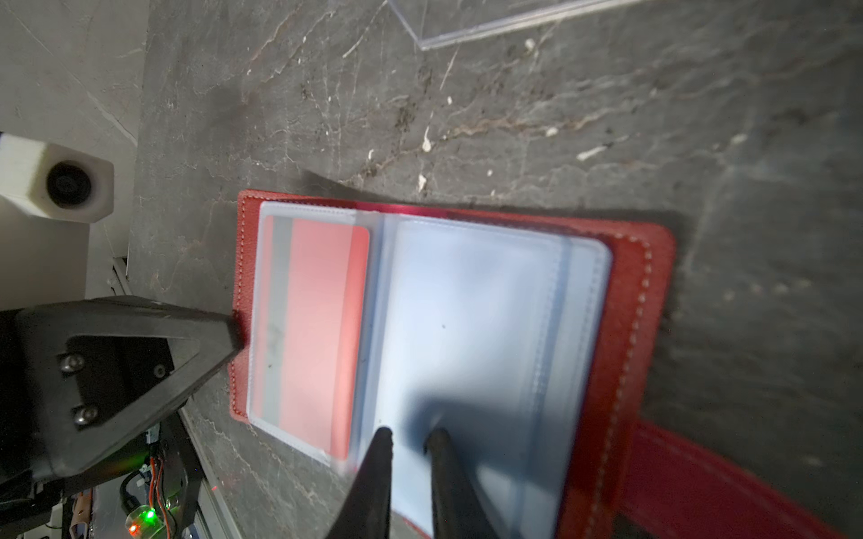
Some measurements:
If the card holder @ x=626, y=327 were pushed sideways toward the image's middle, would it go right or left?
left
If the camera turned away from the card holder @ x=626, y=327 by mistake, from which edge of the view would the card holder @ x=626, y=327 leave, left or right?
right
